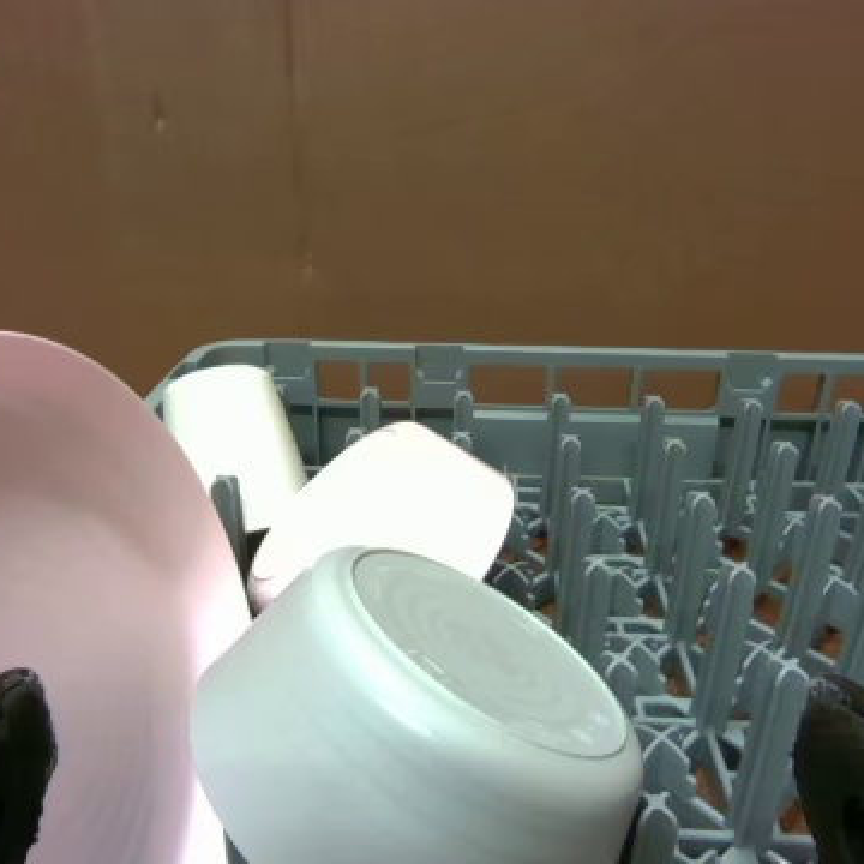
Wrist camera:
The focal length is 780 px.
The camera sees the cup at x=414, y=735 at a depth of 15.8 cm.
In the wrist camera view, aligning the jaws with the cup at x=414, y=735 takes a move of 0.2 cm left and 5.1 cm down.
